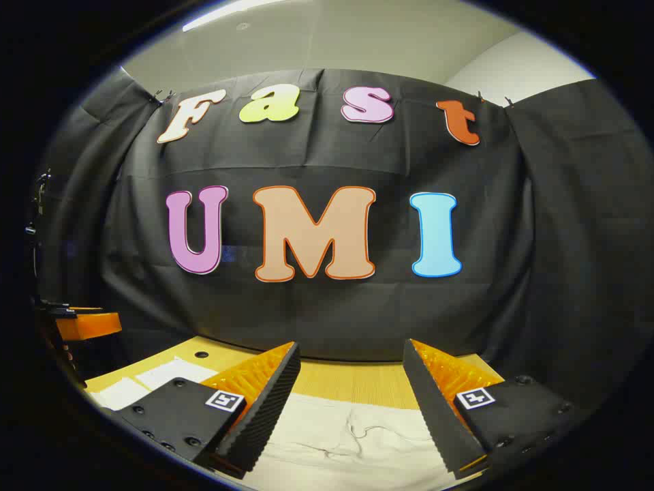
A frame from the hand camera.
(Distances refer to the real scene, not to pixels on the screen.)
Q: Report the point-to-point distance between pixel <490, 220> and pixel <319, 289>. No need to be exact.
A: Around 0.61 m, point to point.
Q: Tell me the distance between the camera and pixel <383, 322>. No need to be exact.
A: About 0.60 m from the camera.
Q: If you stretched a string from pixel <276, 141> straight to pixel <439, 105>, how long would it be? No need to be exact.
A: Straight line: 0.66 m.
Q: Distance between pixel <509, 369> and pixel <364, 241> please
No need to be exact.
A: Approximately 0.80 m.
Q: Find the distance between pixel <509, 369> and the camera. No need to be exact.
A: That's 0.46 m.
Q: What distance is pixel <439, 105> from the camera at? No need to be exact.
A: Its depth is about 0.62 m.
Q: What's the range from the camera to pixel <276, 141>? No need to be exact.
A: 0.62 m from the camera.
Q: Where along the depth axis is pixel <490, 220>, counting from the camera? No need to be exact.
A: I'd estimate 0.57 m.
